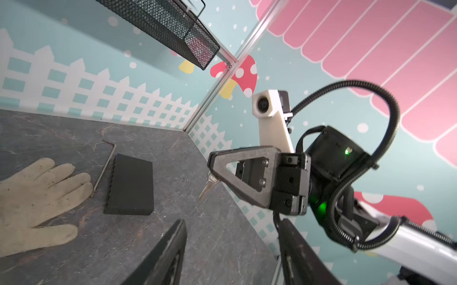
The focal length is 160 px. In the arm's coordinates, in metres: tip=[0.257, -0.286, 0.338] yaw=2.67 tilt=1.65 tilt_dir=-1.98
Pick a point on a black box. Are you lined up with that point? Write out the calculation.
Black box: at (130, 183)
Spot straight below the gripper: below the image
Error right in the image ≈ -0.096 m
Error up in the image ≈ 0.280 m
Image right, in the arm's axes = (cos(yaw), sin(yaw)) = (cos(2.67), sin(2.67)) = (-0.891, 0.454)
Image up, in the arm's axes = (-sin(yaw), cos(yaw)) = (-0.454, -0.891)
Move = error right * image right + error up * image up = -0.096 * (-0.891, 0.454) + 0.280 * (-0.454, -0.891) = (-0.042, -0.293) m
New position = tip + move = (0.257, -0.286) + (-0.042, -0.293) = (0.215, -0.579) m
Length of the move = sqrt((-0.042)^2 + (-0.293)^2) = 0.296 m
Lined up (within 0.02 m)? 0.296 >= 0.02, so no
